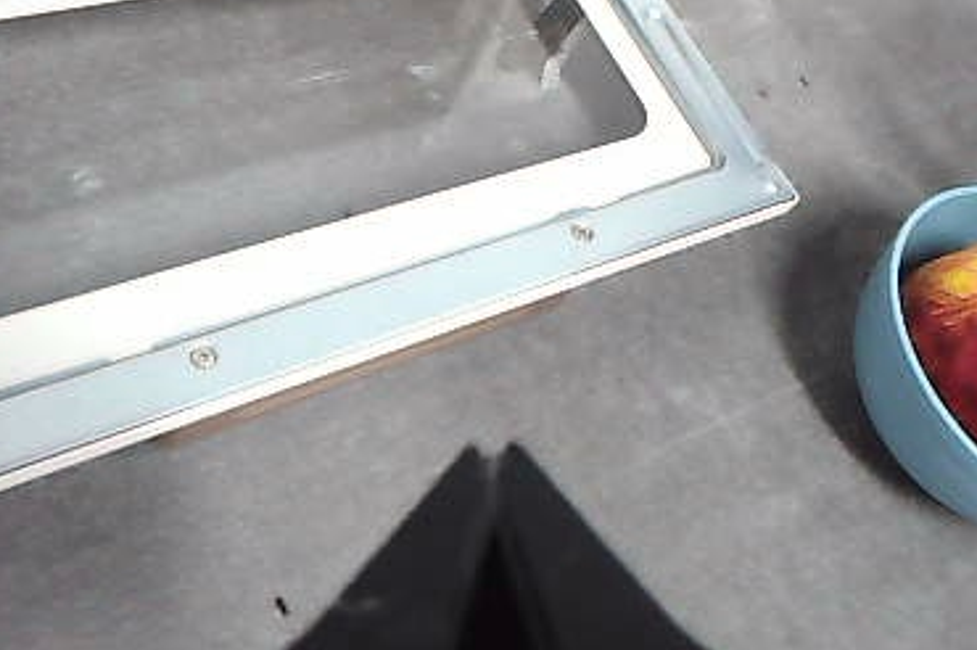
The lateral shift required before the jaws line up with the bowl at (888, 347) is 13 cm to the right.
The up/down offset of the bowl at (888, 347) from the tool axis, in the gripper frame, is 11 cm down.
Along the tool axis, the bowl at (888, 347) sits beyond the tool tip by 24 cm.
